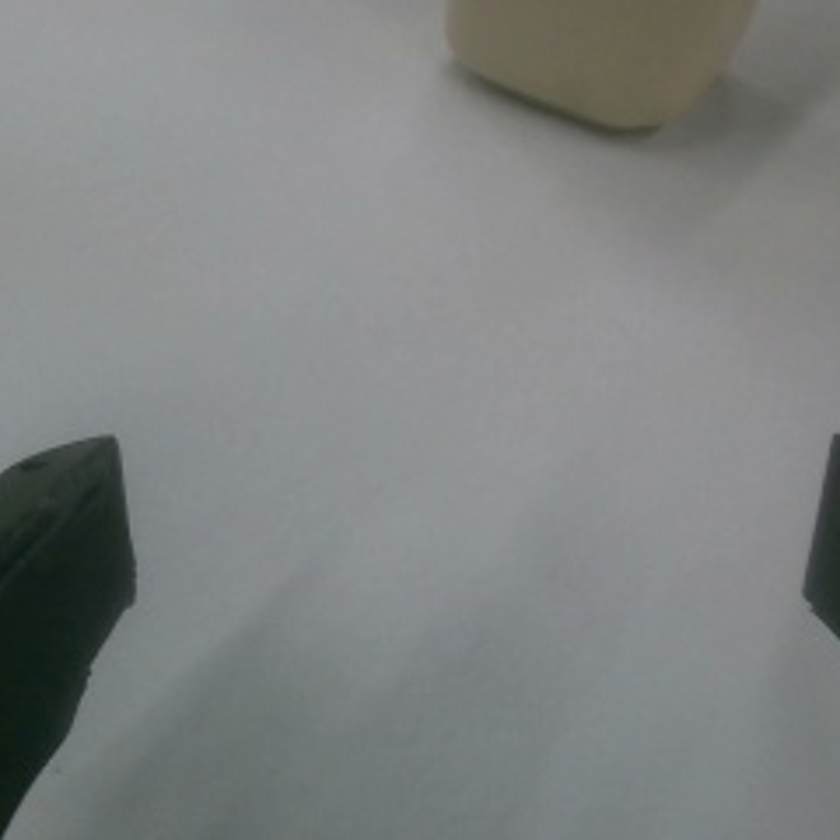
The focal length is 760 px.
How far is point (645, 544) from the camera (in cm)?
14.3
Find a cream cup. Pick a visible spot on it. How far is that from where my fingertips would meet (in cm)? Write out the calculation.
Where the fingertips would meet: pixel (457, 470), depth ≈ 11.4 cm
Cream cup: pixel (600, 57), depth ≈ 21.0 cm
Ahead = object depth - fingertip depth = 21.0 - 11.4 = 9.6 cm
Right of the fingertips ≈ 4.8 cm
Down from the fingertips ≈ -10.8 cm
Distance = √(ahead² + right² + down²) = √(9.6² + 4.8² + (-10.8)²) = 15.2 cm
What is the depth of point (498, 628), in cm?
13.1
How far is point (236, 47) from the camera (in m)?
0.247
